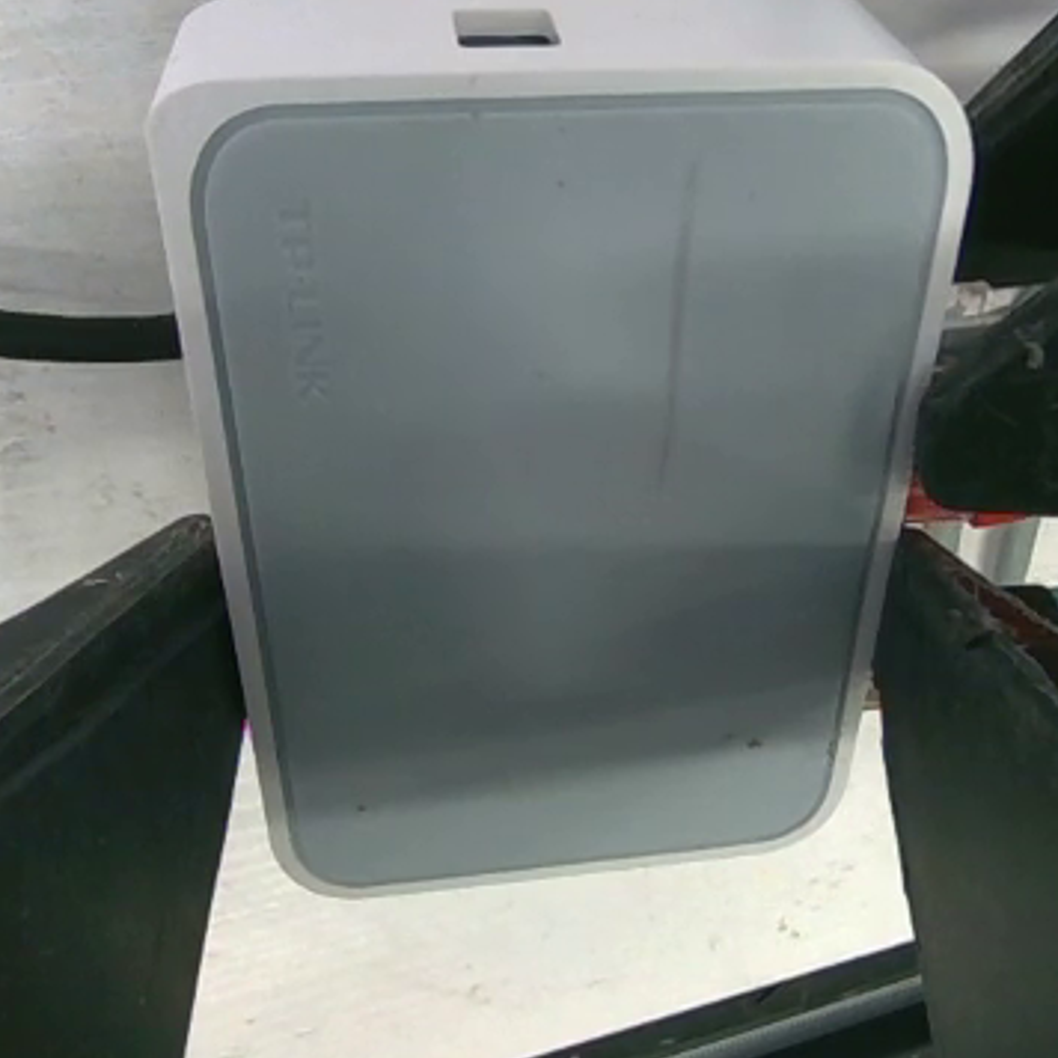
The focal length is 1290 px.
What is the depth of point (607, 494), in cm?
12.6
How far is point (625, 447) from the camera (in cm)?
12.3
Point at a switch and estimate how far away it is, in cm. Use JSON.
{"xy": [554, 476], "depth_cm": 12.4}
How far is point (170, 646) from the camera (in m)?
0.12
